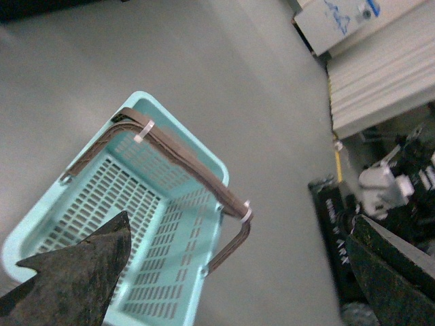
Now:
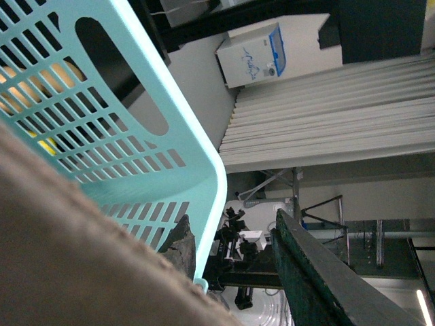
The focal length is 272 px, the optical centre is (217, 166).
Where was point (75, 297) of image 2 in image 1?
on the gripper
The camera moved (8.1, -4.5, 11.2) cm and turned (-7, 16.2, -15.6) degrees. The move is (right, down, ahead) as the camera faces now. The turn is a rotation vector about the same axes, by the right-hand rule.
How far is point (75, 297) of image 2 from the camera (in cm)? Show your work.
Match in image 1: it moves with the camera, so can't triangulate
Estimated depth: about 5.8 cm
